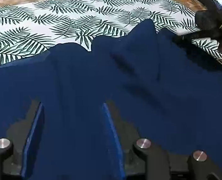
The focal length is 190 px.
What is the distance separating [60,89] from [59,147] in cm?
9.7

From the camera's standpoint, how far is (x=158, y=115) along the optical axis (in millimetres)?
273

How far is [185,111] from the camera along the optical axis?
11.14 inches

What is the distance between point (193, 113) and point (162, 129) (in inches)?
2.63

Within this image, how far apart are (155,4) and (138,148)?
68.8 cm

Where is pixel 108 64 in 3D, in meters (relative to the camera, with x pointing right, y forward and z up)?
(-0.004, 0.349, 0.045)

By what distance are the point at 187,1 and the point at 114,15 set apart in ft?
1.176

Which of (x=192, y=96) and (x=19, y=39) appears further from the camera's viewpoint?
(x=19, y=39)

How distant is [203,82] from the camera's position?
33.9 centimetres

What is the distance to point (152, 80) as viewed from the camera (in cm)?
32.9

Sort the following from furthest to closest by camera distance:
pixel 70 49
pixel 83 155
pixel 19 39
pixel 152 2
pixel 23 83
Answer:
pixel 152 2 > pixel 19 39 > pixel 70 49 > pixel 23 83 > pixel 83 155

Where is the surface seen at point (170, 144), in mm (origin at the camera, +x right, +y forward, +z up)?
(78, 237, -72)

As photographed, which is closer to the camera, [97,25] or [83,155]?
[83,155]

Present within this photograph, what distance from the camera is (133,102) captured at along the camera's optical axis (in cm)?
28.5

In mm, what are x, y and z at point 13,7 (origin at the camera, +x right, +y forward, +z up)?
(-322, 533, 271)

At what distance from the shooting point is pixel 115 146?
88 mm

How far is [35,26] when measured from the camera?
45.8 cm

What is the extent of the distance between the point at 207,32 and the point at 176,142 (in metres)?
0.219

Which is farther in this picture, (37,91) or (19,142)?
(37,91)

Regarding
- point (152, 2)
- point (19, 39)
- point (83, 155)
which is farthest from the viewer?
point (152, 2)

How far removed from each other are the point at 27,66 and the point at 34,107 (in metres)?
0.235

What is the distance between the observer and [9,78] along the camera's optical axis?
10.93 inches

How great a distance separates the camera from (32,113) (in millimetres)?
98
